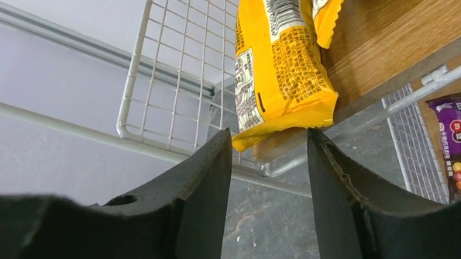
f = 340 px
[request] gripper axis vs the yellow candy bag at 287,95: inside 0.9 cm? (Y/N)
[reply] N
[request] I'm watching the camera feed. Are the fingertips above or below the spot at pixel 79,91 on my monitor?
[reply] below
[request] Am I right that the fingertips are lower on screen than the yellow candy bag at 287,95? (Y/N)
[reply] Y
